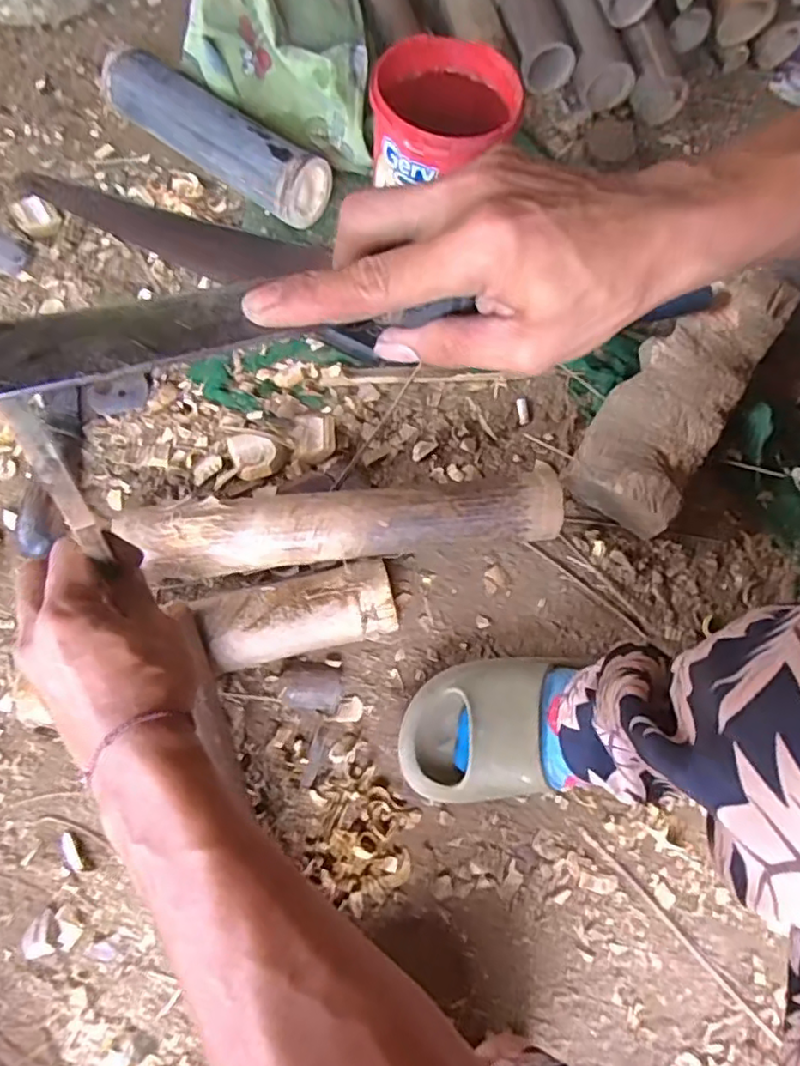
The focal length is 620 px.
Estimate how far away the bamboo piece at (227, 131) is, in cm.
70.3
